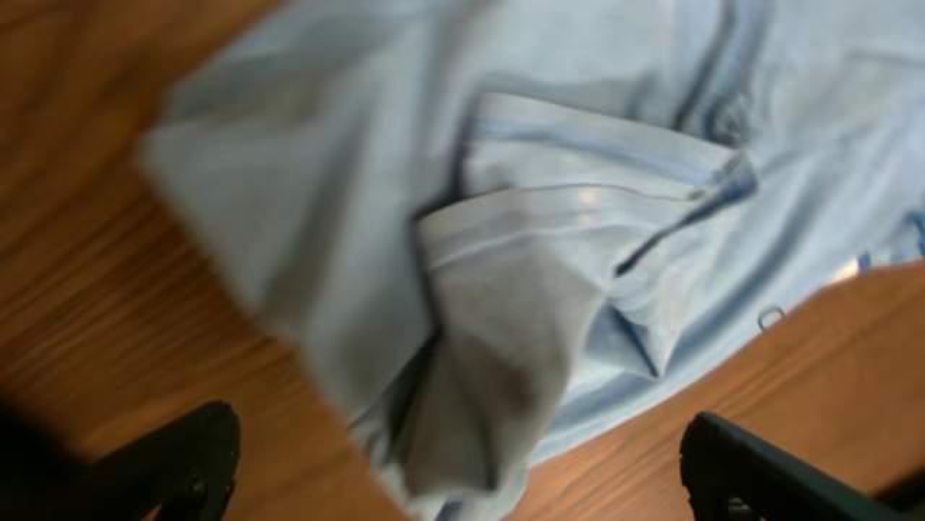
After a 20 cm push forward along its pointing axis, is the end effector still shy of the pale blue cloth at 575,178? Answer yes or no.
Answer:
no
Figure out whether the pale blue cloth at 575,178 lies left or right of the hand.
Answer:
right
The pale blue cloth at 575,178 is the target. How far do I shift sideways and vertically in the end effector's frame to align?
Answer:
4.2 cm right; 2.3 cm up
